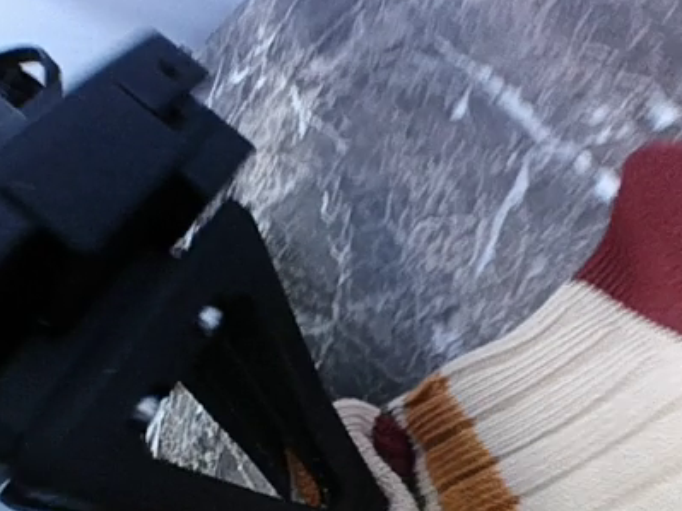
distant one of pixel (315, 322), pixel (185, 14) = pixel (185, 14)
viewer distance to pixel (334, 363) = 17.2 cm
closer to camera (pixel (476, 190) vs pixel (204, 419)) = pixel (476, 190)
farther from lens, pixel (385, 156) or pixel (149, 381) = pixel (385, 156)
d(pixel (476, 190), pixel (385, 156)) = 4.7 cm
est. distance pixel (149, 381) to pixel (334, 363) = 8.9 cm
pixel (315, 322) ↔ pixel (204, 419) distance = 5.8 cm
